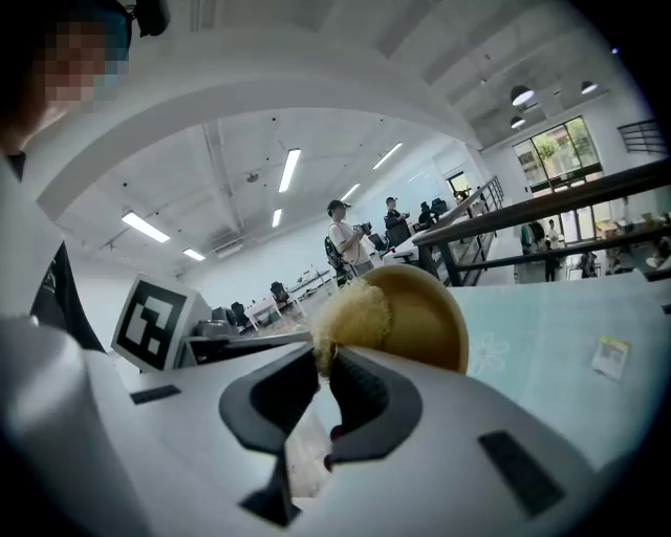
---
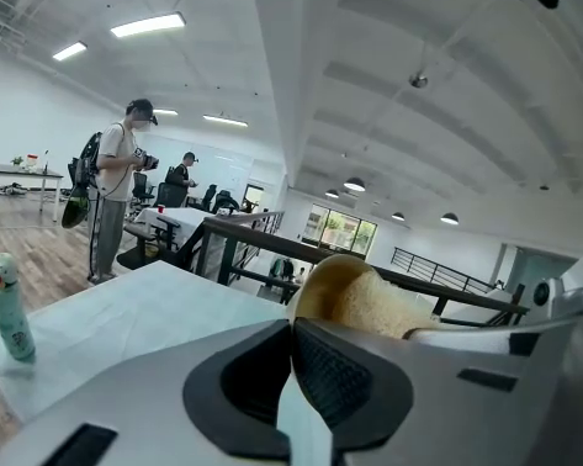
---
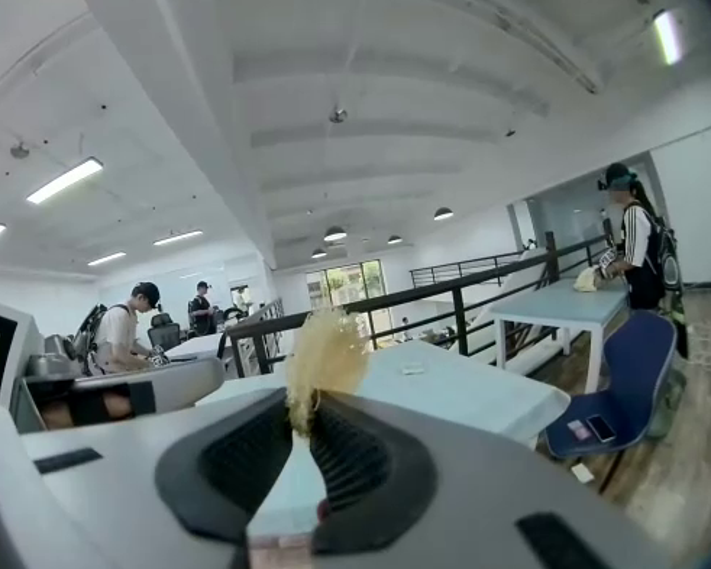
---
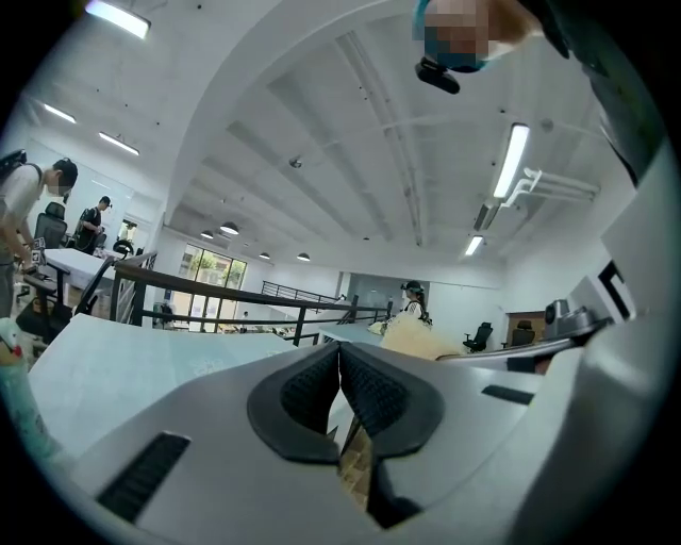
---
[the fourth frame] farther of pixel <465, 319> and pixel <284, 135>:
pixel <465, 319>
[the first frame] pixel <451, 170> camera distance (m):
3.3
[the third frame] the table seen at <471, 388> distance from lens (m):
0.6
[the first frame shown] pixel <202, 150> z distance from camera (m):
1.8
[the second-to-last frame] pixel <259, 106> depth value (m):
2.2
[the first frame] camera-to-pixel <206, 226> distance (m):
4.0
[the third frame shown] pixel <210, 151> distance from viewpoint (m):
1.1
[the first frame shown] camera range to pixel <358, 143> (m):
3.8
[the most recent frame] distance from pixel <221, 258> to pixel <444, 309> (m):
8.4
